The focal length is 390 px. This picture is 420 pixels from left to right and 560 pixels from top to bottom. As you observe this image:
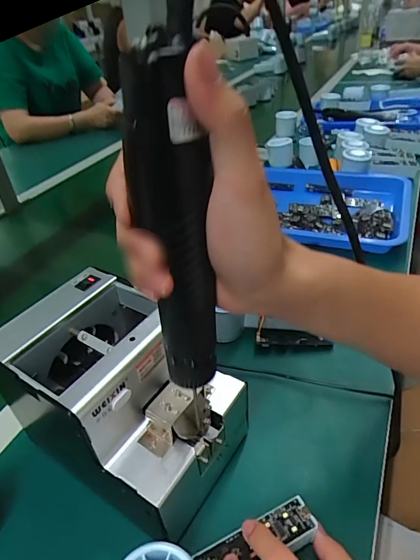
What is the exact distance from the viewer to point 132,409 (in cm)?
32.4

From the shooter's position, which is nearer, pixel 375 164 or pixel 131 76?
pixel 131 76

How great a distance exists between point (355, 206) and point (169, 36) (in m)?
0.635

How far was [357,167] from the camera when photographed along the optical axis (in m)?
0.780

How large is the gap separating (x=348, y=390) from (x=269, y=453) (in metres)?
0.105

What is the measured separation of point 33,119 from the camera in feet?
4.163

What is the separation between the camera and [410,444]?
0.774 metres

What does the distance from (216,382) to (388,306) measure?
162 millimetres

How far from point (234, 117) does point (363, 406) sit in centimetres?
35.2

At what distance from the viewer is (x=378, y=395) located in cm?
40.4

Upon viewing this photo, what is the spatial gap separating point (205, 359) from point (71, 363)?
0.169 m

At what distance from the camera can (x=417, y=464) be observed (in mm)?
748

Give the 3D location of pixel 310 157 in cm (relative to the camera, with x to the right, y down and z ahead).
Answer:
(24.0, -29.2, 93.0)

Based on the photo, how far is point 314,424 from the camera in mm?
402

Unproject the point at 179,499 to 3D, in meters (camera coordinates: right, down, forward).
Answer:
(-0.025, 0.181, 0.323)

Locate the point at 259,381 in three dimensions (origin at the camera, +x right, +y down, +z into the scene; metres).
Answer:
(0.055, 0.114, 0.439)

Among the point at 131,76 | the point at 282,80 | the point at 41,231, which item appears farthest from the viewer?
the point at 282,80

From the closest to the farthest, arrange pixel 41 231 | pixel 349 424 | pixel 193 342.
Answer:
pixel 193 342 < pixel 349 424 < pixel 41 231

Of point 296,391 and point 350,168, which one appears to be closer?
point 296,391

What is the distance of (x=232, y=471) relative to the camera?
0.366 meters

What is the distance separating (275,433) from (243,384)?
0.091 m

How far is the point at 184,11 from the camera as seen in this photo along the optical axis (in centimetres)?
16.3

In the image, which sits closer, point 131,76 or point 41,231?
point 131,76
